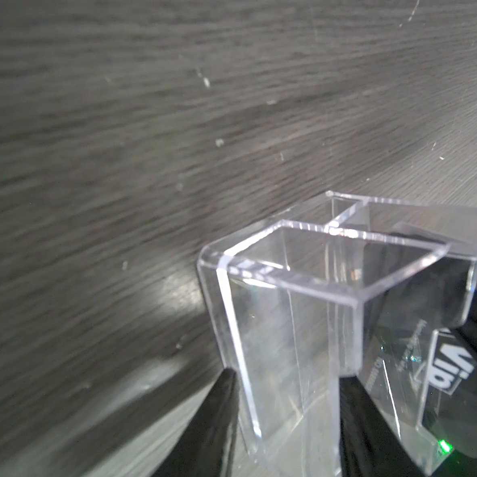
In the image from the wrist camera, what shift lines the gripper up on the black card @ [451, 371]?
Right by 2.4 in, up by 0.2 in.
